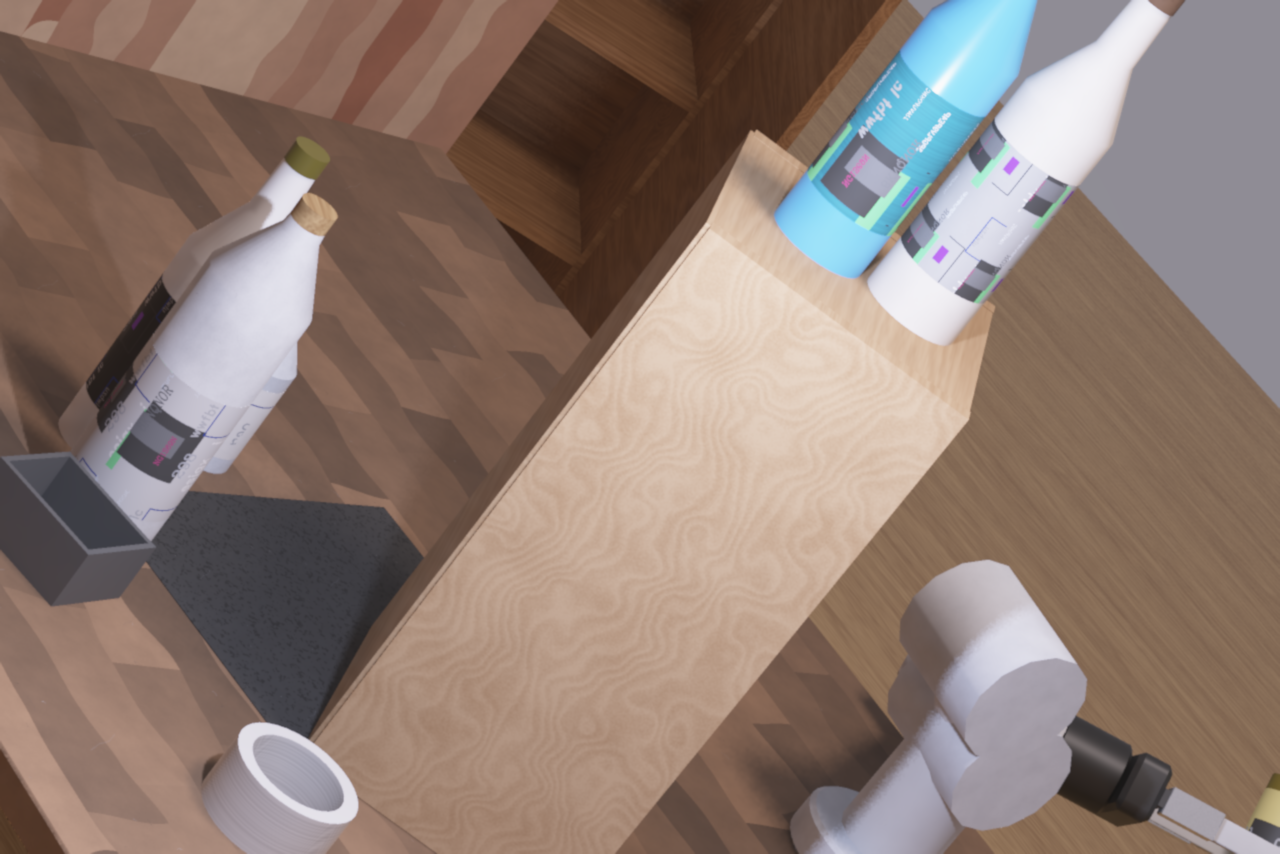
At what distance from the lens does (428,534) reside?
342.8 cm

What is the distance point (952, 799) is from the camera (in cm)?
330.4

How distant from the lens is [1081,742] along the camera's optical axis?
3621 millimetres

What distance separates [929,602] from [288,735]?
2.039 ft

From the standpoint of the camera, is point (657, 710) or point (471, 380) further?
point (471, 380)

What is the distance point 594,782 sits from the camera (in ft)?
9.747

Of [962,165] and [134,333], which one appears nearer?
[962,165]

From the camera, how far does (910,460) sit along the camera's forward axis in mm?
2853

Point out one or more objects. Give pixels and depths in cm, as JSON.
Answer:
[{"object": "bottle", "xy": [205, 365], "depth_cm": 298.3}]

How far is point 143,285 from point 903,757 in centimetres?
75.0

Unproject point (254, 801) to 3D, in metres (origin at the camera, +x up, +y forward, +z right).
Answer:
(-0.257, 2.836, -0.265)

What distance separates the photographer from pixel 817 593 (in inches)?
114.02

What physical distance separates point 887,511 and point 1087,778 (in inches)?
32.34

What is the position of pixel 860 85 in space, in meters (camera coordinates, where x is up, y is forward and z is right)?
(0.655, 7.920, 0.423)

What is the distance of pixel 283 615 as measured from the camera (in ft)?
10.350

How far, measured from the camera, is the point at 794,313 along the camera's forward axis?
2.830 m

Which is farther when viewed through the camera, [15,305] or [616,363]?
[15,305]

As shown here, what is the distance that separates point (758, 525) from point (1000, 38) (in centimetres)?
37.7
